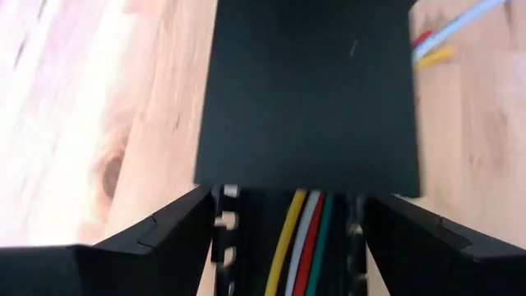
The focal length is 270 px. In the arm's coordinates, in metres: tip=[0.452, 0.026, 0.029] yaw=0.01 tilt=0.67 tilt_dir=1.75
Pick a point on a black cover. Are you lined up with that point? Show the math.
Black cover: at (342, 131)
Spot straight below the gripper: (289, 196)
Error right in the image ≈ 0.017 m
Error up in the image ≈ 0.013 m
Image right, in the arm's axes = (cos(yaw), sin(yaw)) = (cos(0.01), sin(0.01)) = (1.000, 0.010)
Image up, in the arm's axes = (-sin(yaw), cos(yaw)) = (-0.010, 1.000)
Move = error right * image right + error up * image up = 0.017 * (1.000, 0.010) + 0.013 * (-0.010, 1.000) = (0.017, 0.013) m
Target = tip + move = (0.452, 0.026) + (0.017, 0.013) = (0.469, 0.039) m
Distance to move = sqrt(0.017^2 + 0.013^2) = 0.021 m
Lined up (within 0.02 m)? 0.021 >= 0.02, so no
